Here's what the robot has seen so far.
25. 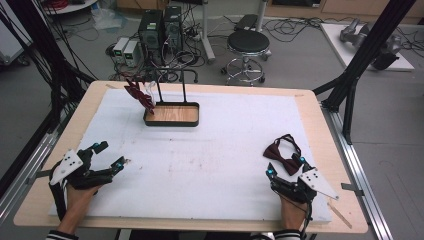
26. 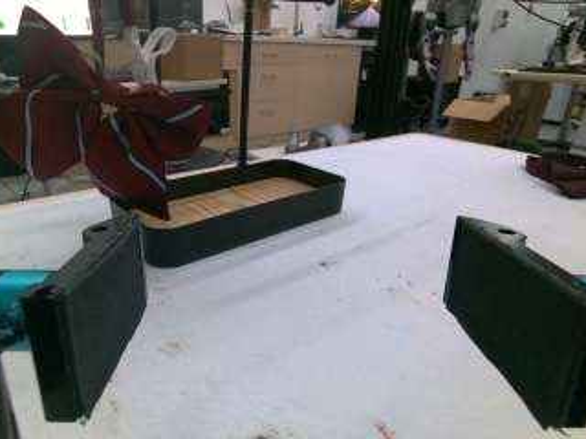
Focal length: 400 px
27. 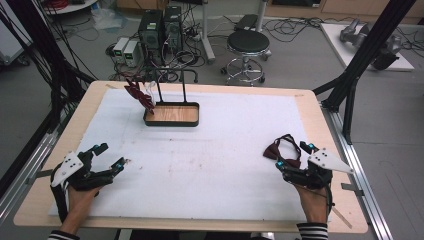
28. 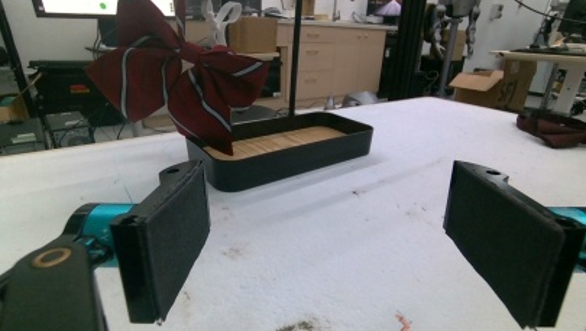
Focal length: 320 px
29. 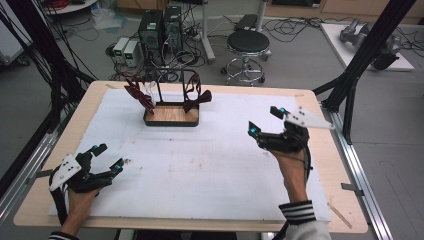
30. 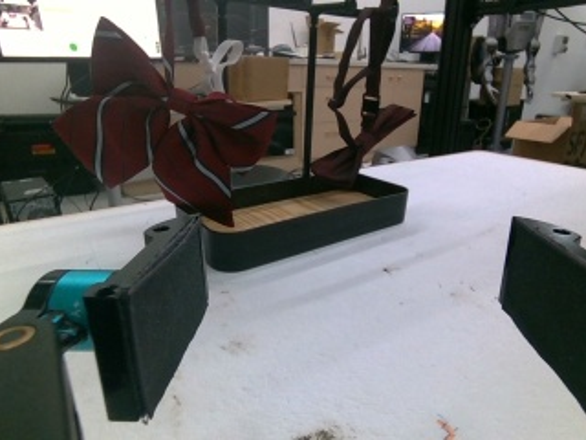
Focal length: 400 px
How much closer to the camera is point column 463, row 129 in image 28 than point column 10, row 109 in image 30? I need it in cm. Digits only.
207.4

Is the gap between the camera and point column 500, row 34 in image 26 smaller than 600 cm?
Yes.

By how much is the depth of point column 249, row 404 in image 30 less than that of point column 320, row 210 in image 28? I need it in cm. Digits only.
8.3

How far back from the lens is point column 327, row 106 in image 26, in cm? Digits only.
340.4

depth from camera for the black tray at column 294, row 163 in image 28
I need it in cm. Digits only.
30.6

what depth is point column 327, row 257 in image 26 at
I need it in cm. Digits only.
30.2

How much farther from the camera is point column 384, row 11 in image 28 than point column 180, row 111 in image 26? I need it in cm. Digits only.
312.0

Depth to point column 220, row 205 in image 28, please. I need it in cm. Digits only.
25.7

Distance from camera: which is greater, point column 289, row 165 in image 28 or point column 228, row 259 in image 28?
point column 289, row 165 in image 28

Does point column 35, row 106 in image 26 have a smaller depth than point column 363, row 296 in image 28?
No.

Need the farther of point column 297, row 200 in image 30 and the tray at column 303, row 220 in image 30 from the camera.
point column 297, row 200 in image 30

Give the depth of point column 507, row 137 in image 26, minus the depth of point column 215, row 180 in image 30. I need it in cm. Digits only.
203.0

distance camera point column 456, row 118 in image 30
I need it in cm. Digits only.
181.0

